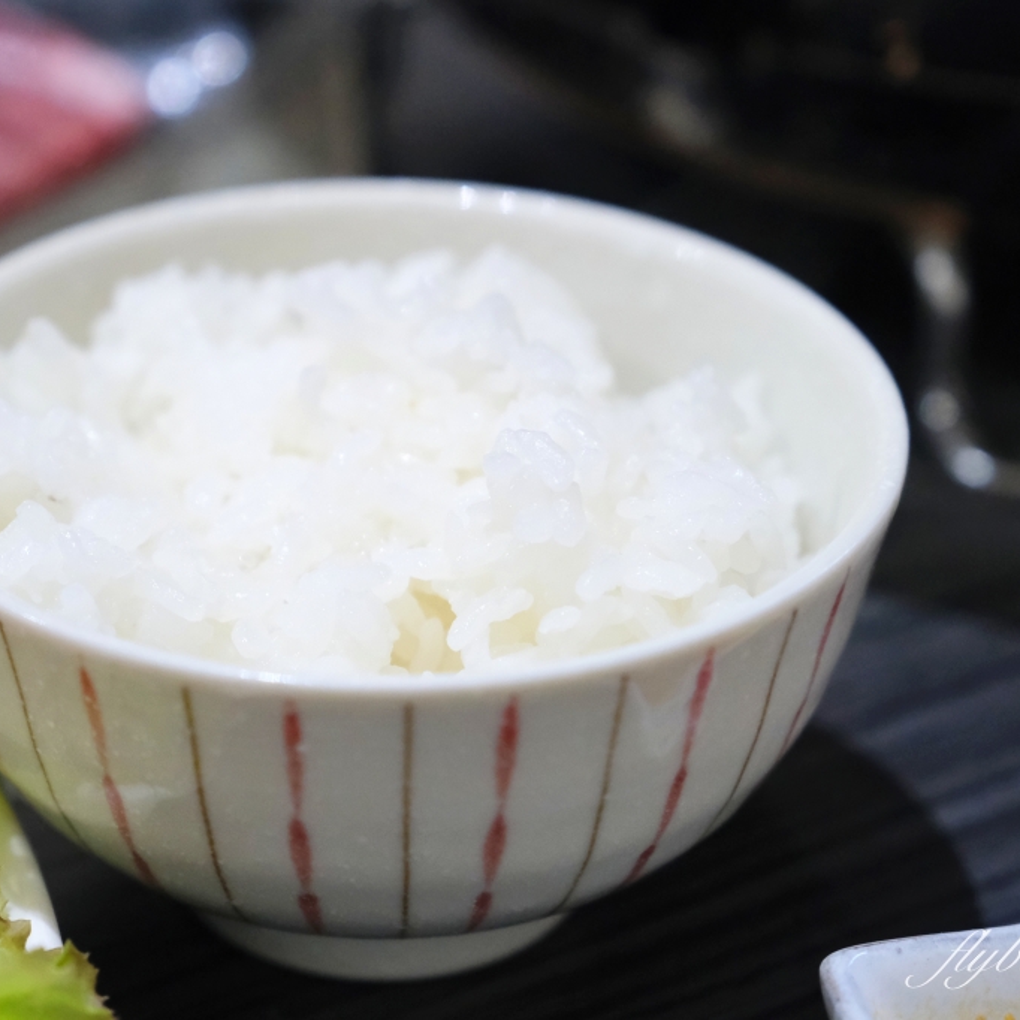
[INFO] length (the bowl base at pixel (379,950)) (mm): 39
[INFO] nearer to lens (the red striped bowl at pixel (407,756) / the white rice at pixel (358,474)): red striped bowl
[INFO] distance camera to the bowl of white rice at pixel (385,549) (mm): 228
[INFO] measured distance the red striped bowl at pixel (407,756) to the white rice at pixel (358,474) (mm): 44
